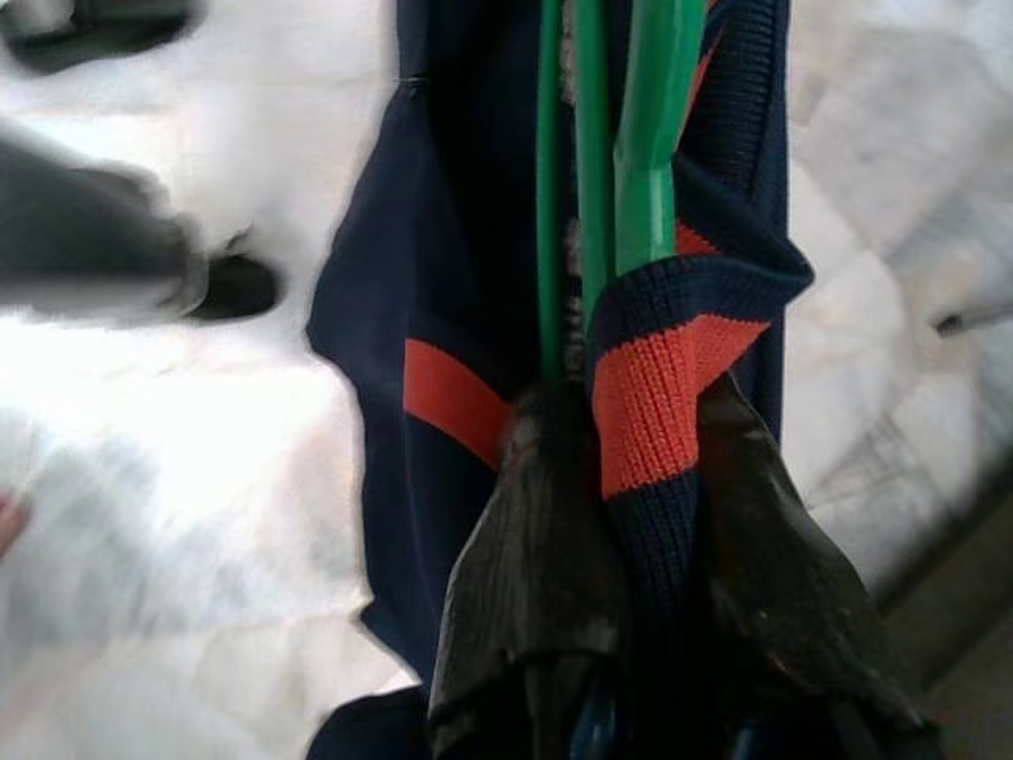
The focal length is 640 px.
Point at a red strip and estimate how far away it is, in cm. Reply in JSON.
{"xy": [448, 396], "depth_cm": 10.2}
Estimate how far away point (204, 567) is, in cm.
74.0
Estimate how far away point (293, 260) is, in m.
0.71
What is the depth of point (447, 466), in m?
0.10
